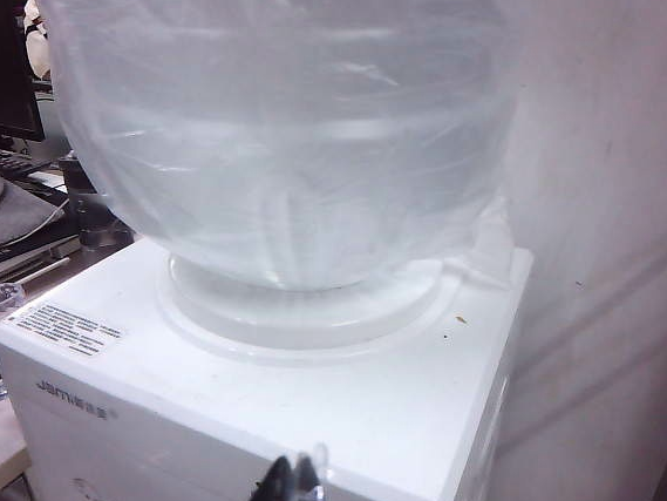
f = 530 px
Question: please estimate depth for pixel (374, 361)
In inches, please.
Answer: Maybe 12.1 in.

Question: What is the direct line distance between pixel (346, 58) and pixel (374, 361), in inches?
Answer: I'd say 6.7 in.

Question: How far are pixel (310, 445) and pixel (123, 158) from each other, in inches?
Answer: Roughly 6.2 in.

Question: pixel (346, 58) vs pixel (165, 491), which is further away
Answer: Pixel (165, 491), by depth.

